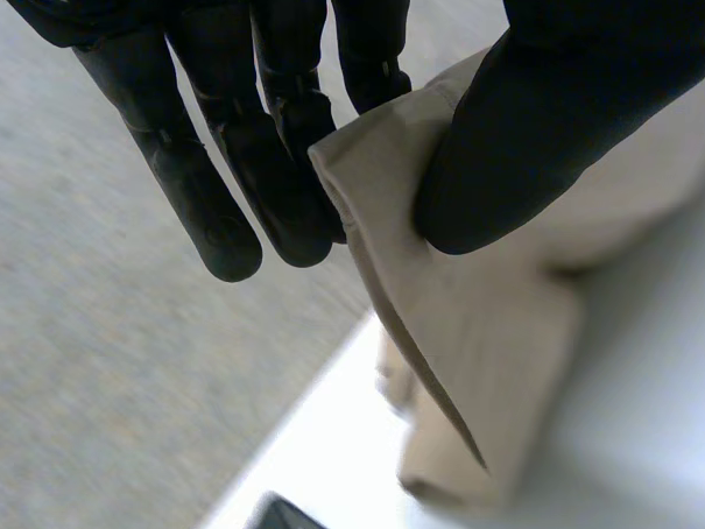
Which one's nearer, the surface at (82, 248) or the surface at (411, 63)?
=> The surface at (82, 248) is closer.
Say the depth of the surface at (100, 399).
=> Roughly 21 in.
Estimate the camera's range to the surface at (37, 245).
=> I'd estimate 21 in.
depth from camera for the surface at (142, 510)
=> The camera is 21 in from the surface at (142, 510).
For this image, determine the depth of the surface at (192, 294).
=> It's roughly 23 in from the lens.
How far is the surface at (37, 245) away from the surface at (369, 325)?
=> Somewhere around 16 in.
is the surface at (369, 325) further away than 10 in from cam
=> Yes
